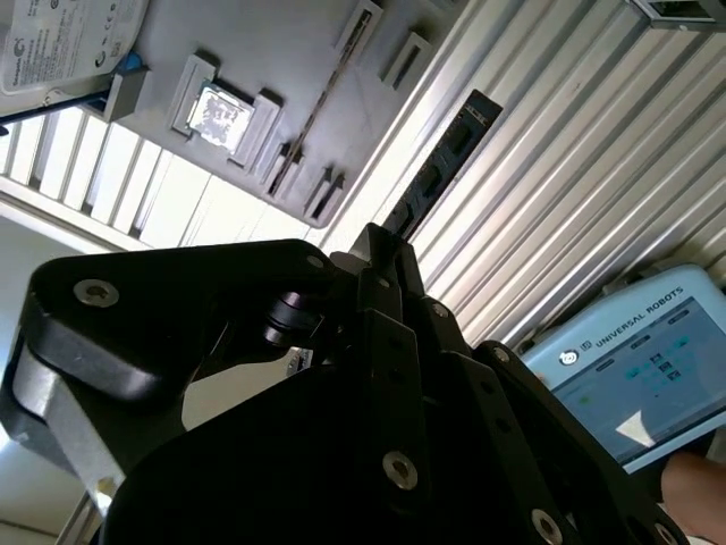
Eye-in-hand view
Judging by eye, the ram located at [441, 165] is 14.2 cm from the camera.
distance from the surface at [701, 345] to the ram located at [441, 165] is roughly 38.7 cm
As for the surface at [585, 244] and the surface at [278, 299], the farther away is the surface at [585, 244].
The scene depth at the surface at [275, 194] is 32.1 cm.
Judging by eye, the surface at [701, 345] is 39.4 cm from the camera.
The depth offset of the surface at [580, 349] relative to the surface at [692, 70] is 7.9 cm.
Measured point to point, the surface at [585, 244] and the surface at [682, 234] are 8.0 cm apart.
Seen from the camera, the surface at [682, 234] lies at a depth of 37.3 cm.
